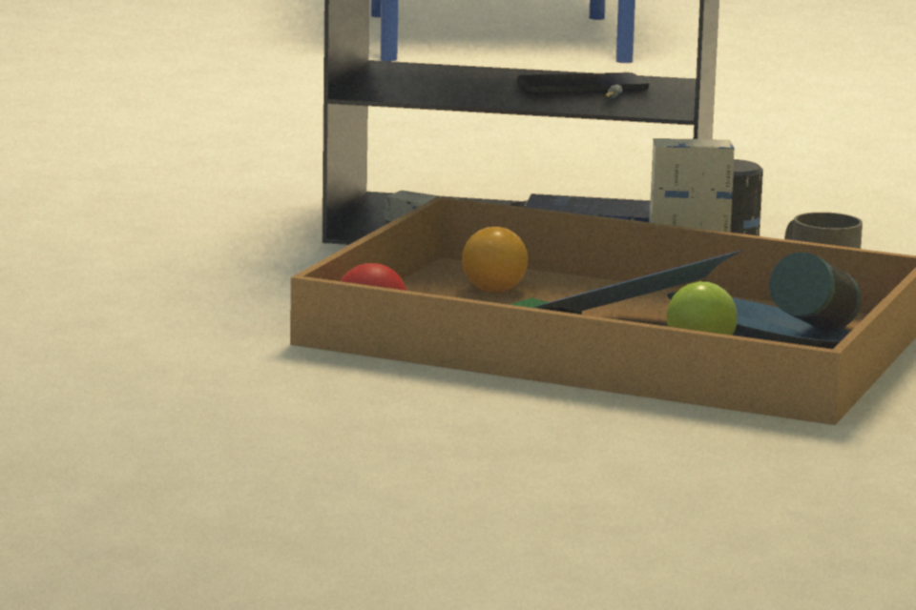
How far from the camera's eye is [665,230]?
3.235 m

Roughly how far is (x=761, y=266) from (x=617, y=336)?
39.3 cm

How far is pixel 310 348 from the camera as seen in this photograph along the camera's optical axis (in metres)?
3.002

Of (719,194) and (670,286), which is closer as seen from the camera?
(670,286)

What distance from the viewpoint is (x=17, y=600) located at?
90.97 inches

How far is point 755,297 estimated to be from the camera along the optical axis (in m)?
3.213

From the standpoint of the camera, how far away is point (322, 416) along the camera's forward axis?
278.3 cm

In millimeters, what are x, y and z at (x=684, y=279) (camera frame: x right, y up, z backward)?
(238, 27, -2959)

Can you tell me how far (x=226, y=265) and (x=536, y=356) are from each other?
0.548 metres

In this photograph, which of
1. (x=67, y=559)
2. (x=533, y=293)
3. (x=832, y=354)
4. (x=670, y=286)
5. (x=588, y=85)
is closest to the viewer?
(x=67, y=559)

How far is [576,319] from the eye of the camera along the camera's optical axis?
9.430ft

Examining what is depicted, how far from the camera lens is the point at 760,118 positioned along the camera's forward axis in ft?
13.624

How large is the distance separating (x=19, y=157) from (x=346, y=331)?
979 millimetres

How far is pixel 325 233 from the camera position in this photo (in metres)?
3.412

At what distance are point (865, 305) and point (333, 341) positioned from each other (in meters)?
0.617

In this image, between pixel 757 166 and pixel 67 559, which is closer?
pixel 67 559

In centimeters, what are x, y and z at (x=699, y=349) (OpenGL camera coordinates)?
(24.3, -4.5, -283.0)
